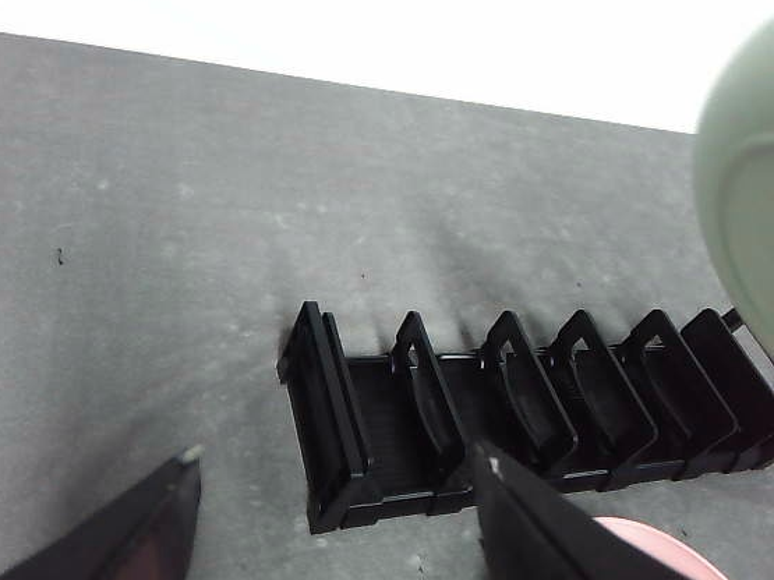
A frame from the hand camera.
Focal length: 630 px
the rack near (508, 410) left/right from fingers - 4.9 in right.
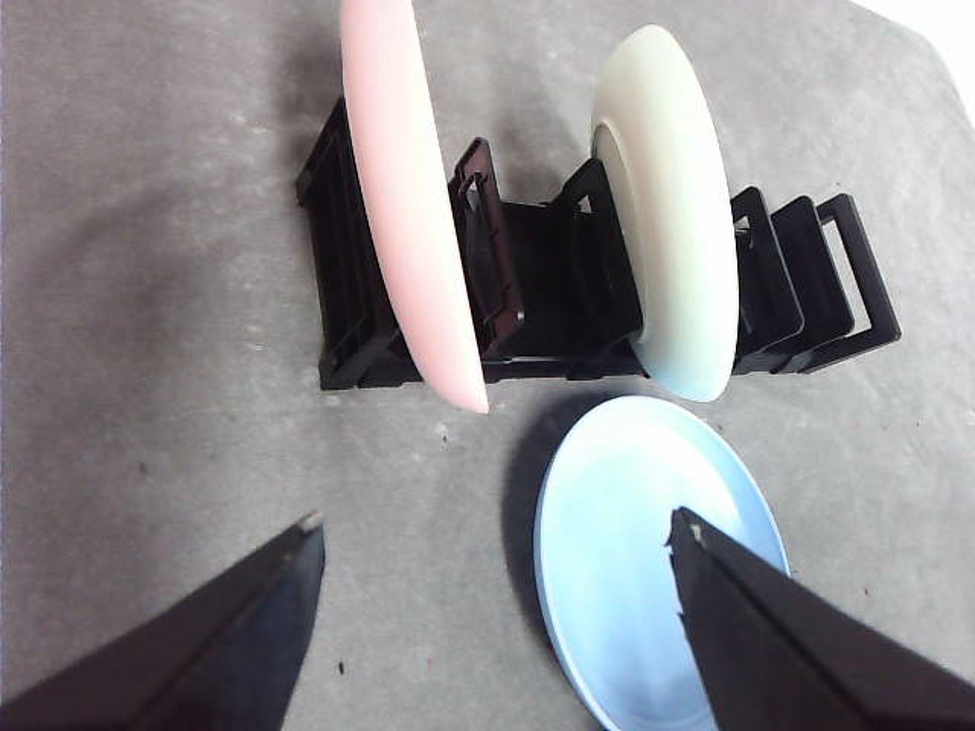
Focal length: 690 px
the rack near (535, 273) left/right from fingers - 0.9 in right.
